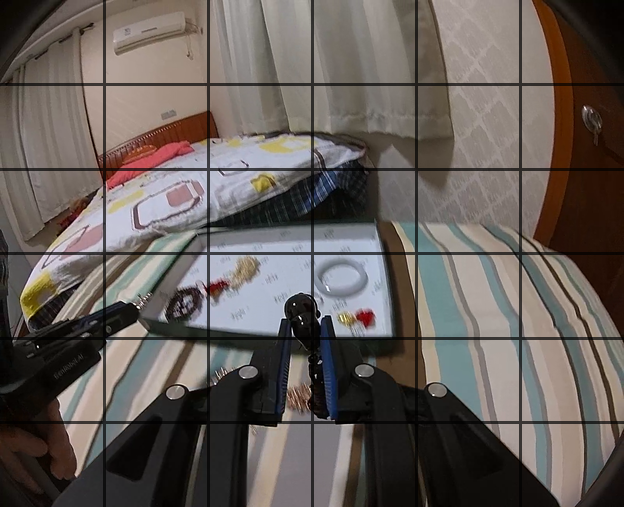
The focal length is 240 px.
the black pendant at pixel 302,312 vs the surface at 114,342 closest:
the black pendant at pixel 302,312
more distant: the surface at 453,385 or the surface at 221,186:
the surface at 221,186
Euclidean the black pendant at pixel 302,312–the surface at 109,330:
15 cm
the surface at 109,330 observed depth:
13 cm
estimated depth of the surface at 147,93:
162 cm
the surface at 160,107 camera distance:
181 cm
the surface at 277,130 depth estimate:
120 cm
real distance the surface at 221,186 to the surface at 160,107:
223 cm
